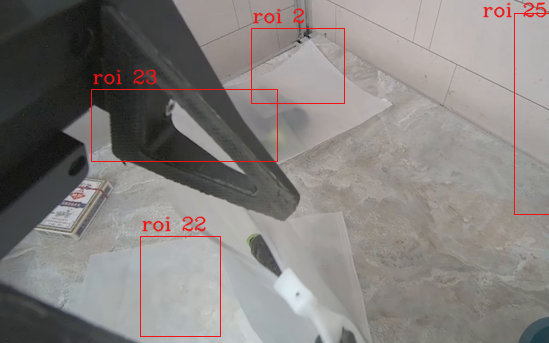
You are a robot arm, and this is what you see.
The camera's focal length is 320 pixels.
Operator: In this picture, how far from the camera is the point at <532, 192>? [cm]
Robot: 42.6 centimeters
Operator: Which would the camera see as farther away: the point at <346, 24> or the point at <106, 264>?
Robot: the point at <346, 24>
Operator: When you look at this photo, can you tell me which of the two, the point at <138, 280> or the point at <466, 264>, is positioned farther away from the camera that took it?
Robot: the point at <138, 280>
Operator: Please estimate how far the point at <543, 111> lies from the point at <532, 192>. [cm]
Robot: 12.0 centimeters
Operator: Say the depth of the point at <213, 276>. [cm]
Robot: 45.0 centimeters
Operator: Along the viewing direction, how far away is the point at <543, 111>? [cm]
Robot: 43.1 centimeters
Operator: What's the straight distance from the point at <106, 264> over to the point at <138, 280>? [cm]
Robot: 5.7 centimeters
